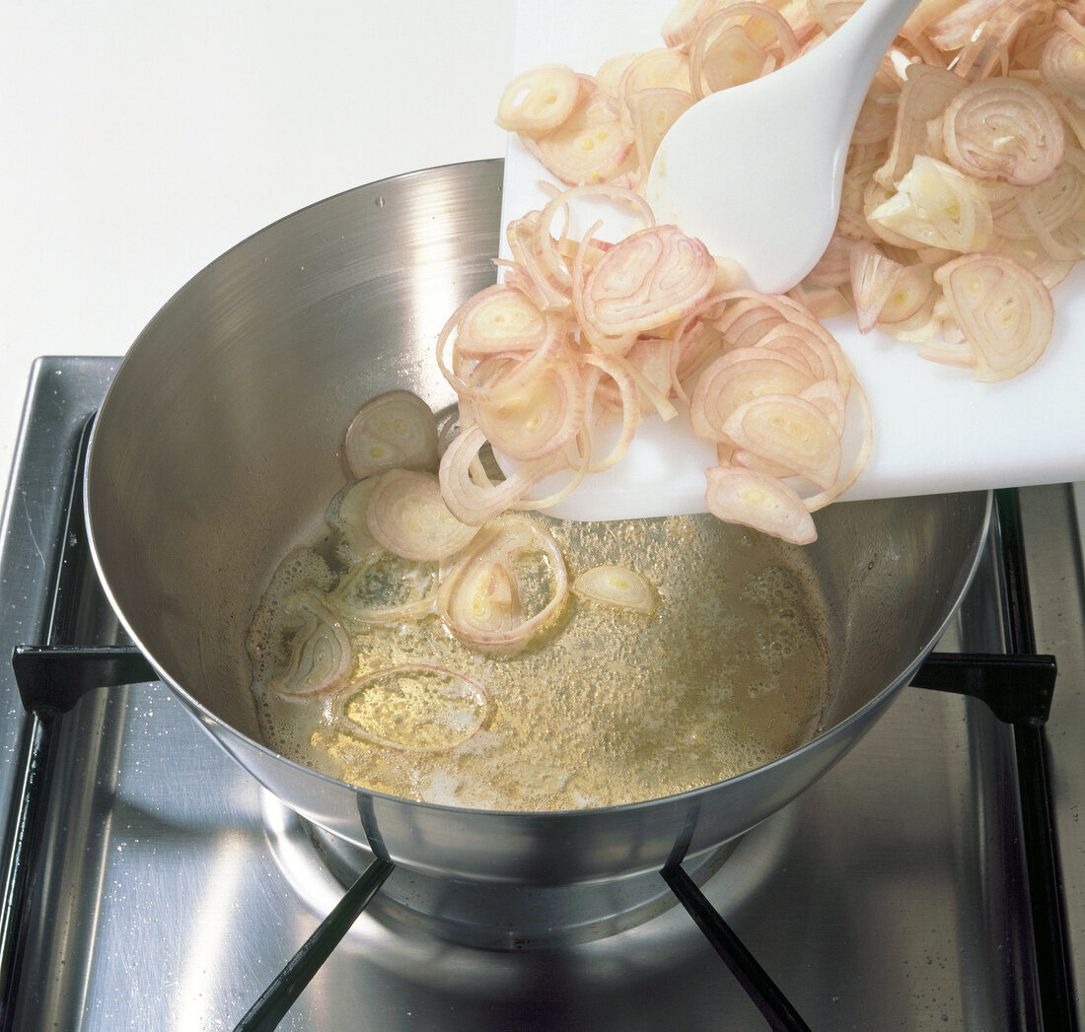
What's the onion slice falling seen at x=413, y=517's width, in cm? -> roughly 3.0cm
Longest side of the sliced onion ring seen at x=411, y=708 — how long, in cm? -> close to 4.0cm
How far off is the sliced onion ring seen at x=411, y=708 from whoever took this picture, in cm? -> 43.5cm, roughly.
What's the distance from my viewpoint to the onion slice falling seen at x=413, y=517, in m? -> It's about 0.473m away.
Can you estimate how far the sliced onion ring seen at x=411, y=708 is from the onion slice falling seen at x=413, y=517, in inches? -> Roughly 2.4in.
